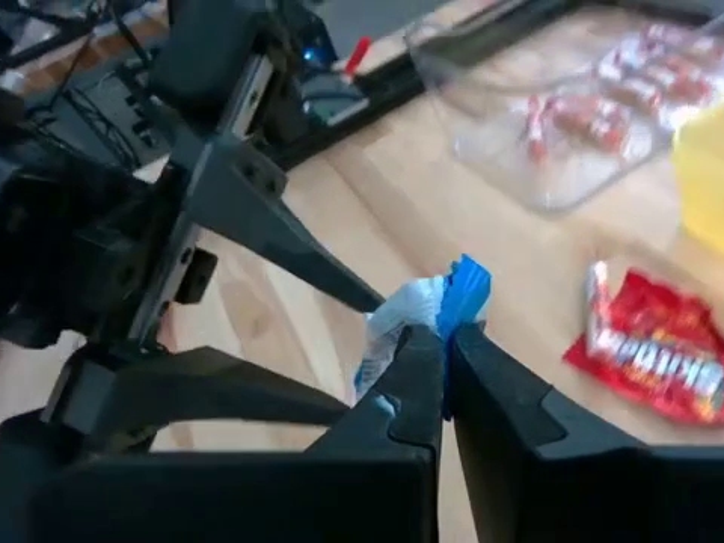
Would the surface at x=489, y=58 be farther from the viewpoint than the surface at x=632, y=411?
A: No
B: Yes
Answer: B
If I'm looking through this camera, how far away is the surface at x=634, y=144?
A: 60.6cm
B: 35.4cm
Answer: B
Out of the surface at x=184, y=201 and the surface at x=456, y=294, which is closer in?
A: the surface at x=456, y=294
B: the surface at x=184, y=201
Answer: A
Is the camera more than 40cm away from the surface at x=709, y=214?
A: Yes
B: No
Answer: B
Estimate the real-world distance between the surface at x=632, y=411 and the surface at x=70, y=409.
A: 48.3cm
B: 23.8cm
C: 98.2cm
Answer: B
distance camera the surface at x=70, y=409
A: 15.5cm
B: 33.3cm
C: 7.2cm
D: 3.4cm
Answer: A
What's the 3D distance the surface at x=184, y=201 to the surface at x=709, y=214?
A: 13.1cm
B: 27.4cm
C: 6.3cm
D: 57.3cm
Answer: B
